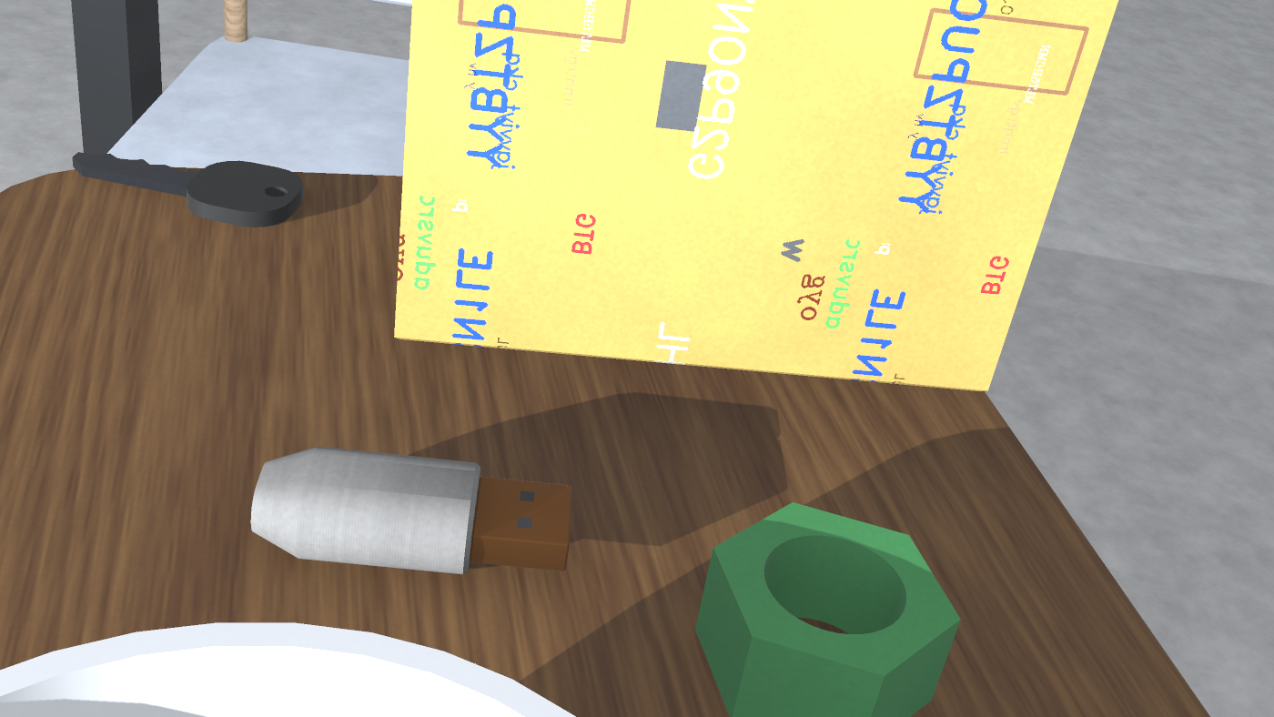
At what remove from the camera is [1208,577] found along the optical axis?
1.851 meters

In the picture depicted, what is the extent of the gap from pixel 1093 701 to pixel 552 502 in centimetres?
7.1

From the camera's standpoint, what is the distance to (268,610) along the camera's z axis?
0.165 metres

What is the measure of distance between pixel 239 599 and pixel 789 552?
0.066 meters

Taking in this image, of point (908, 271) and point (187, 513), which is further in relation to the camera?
point (908, 271)

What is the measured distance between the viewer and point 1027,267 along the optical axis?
0.215 meters

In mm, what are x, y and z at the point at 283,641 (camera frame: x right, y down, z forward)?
(-33, 26, 129)

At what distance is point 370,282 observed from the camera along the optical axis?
23.0cm

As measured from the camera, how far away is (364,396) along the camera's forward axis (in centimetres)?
20.3

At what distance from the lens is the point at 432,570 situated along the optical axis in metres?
0.171

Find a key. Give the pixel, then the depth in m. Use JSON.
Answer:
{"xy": [208, 187], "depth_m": 0.244}

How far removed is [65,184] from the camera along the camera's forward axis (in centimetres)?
24.4

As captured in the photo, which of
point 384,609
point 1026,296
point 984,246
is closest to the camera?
point 384,609

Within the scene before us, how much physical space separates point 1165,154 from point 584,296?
3184mm

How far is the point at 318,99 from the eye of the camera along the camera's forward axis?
5.318ft

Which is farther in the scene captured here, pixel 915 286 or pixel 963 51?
pixel 915 286

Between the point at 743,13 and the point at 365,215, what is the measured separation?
0.089 metres

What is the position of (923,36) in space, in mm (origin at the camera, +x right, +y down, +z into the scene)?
(40, -45, 194)
